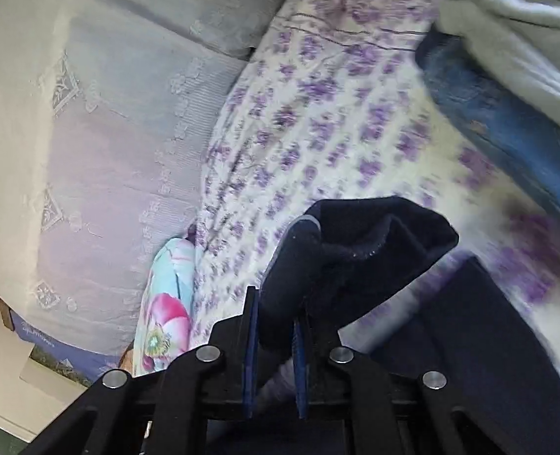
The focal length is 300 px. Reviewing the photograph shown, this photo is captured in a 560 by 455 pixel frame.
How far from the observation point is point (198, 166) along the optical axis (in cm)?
80.4

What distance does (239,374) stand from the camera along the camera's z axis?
0.241 feet

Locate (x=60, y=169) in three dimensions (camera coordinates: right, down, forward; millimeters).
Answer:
(-701, -181, 771)

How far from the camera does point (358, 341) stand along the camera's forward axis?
0.250 m

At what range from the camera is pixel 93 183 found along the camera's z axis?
32.08 inches

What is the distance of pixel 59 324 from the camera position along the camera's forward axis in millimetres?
1103

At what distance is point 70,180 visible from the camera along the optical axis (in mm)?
796

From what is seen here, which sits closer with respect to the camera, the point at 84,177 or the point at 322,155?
the point at 322,155

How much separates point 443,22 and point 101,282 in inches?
48.95

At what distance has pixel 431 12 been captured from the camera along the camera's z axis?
304 mm

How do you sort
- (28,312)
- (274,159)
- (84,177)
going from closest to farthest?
1. (274,159)
2. (84,177)
3. (28,312)

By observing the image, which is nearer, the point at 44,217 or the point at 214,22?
the point at 214,22

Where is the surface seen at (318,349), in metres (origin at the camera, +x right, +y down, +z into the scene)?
(0.011, 0.035, 0.083)

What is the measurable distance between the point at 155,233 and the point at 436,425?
0.989m

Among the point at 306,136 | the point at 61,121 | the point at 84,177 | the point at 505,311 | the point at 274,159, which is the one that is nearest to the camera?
the point at 505,311

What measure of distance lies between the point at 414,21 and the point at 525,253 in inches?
14.77

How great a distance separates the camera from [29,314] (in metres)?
1.049

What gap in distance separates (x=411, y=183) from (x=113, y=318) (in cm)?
130.4

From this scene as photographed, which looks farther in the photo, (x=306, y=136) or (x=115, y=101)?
(x=115, y=101)

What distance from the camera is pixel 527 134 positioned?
0.405 feet

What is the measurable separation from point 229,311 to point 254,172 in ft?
1.015

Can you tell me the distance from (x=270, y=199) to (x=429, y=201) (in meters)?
0.394

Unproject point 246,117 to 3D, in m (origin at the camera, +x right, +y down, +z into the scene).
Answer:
(-0.074, -0.247, 0.646)
